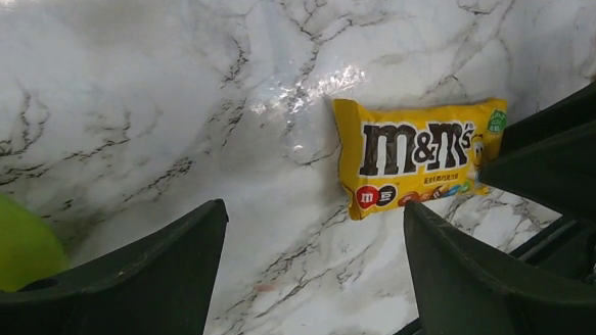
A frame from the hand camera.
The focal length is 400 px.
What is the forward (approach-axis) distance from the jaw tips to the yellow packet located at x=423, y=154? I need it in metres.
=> 0.053 m
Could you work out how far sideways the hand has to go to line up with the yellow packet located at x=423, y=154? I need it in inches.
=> right: 2.2 in
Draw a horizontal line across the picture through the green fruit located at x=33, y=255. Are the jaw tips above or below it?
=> above
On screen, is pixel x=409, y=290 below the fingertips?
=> yes
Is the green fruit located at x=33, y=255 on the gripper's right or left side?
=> left
